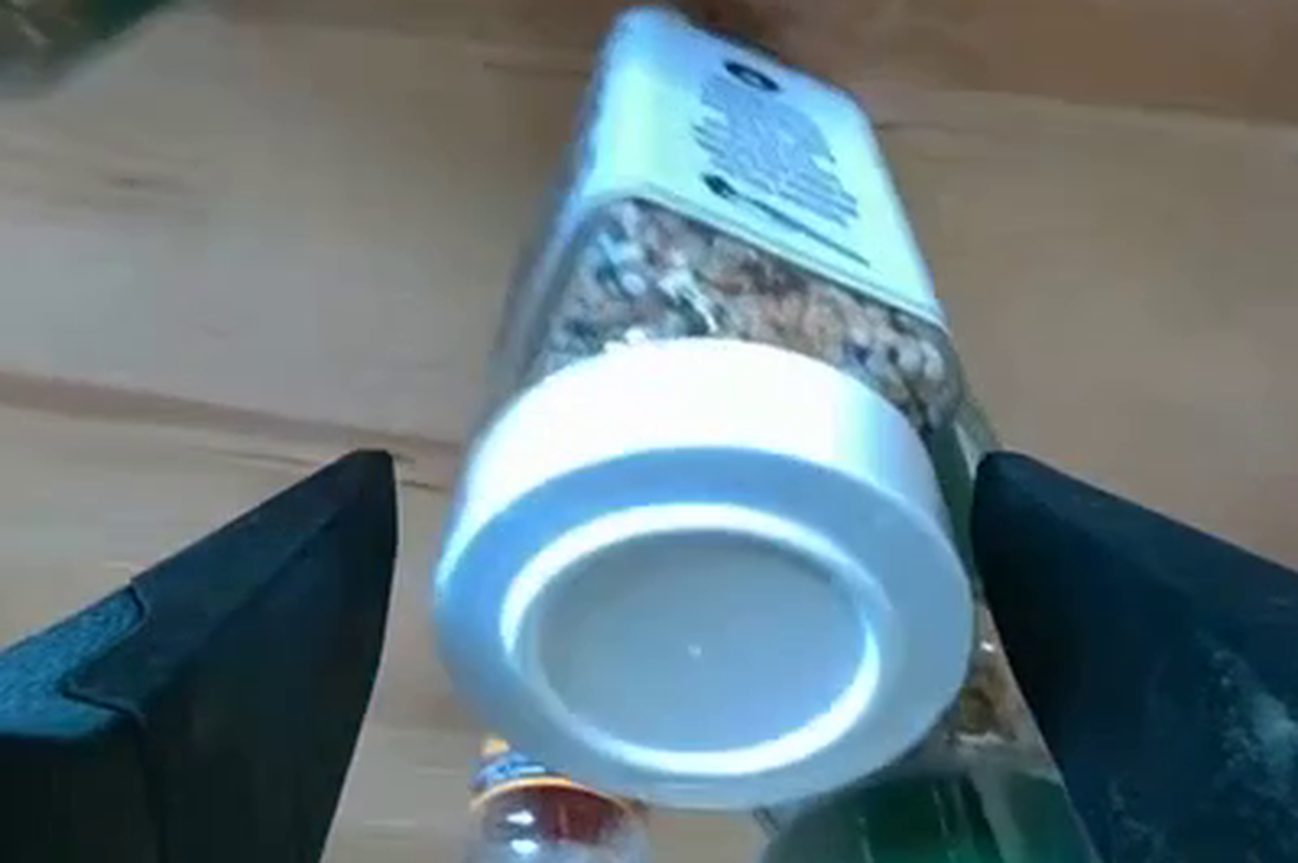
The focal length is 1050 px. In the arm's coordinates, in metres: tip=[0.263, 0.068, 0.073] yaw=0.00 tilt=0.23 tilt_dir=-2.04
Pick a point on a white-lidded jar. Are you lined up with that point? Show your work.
White-lidded jar: pixel (705, 588)
Spot straight below the gripper: (693, 494)
Error right in the image ≈ 0.001 m
Error up in the image ≈ 0.012 m, ignoring height (the point only appears below the landing spot because of the viewpoint)
Image right, in the arm's axes = (cos(yaw), sin(yaw)) = (cos(0.00), sin(0.00)) = (1.000, 0.000)
Image up, in the arm's axes = (-sin(yaw), cos(yaw)) = (0.000, 1.000)
Move = error right * image right + error up * image up = 0.001 * (1.000, 0.000) + 0.012 * (0.000, 1.000) = (0.001, 0.012) m
Target = tip + move = (0.263, 0.068) + (0.001, 0.012) = (0.264, 0.080) m
Length of the move = sqrt(0.001^2 + 0.012^2) = 0.012 m
Lined up (within 0.02 m)? 0.012 < 0.02, so yes
